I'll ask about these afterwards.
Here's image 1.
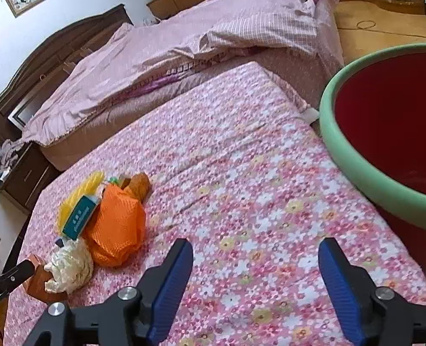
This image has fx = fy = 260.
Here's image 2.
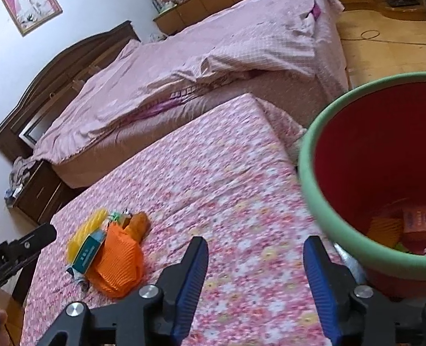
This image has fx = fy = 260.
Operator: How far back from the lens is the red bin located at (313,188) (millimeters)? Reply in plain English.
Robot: The red bin located at (313,188) lies at roughly 213 mm from the camera.
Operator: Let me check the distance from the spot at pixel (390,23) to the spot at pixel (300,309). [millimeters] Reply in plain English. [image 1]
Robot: The spot at pixel (300,309) lies at a distance from the spot at pixel (390,23) of about 2229 mm.
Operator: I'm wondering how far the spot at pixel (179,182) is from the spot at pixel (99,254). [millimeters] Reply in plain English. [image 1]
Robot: A straight line from the spot at pixel (99,254) to the spot at pixel (179,182) would be 118 mm long.
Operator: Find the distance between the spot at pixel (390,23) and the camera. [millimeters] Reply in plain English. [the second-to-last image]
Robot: The distance from the camera to the spot at pixel (390,23) is 1433 mm.
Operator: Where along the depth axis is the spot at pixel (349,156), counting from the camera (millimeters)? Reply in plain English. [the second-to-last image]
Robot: The camera sees the spot at pixel (349,156) at a depth of 180 mm.
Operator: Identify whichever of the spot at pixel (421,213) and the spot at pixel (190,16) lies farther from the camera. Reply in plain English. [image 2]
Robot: Between the spot at pixel (421,213) and the spot at pixel (190,16), the greater distance from the camera belongs to the spot at pixel (190,16).
